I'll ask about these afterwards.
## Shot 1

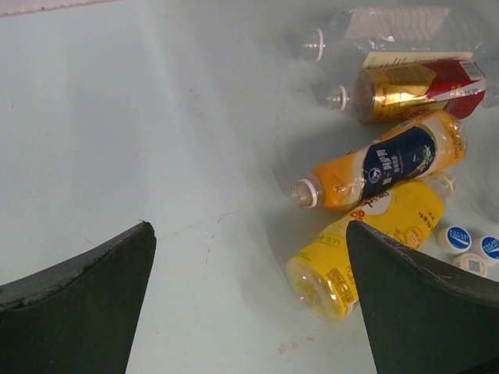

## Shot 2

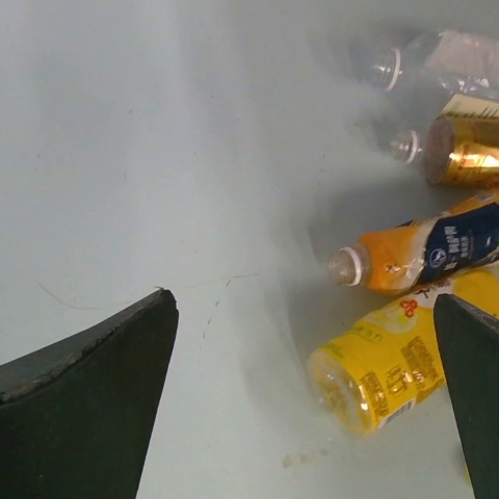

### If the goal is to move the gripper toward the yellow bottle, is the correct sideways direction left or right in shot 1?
Right

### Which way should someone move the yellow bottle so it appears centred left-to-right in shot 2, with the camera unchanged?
Left

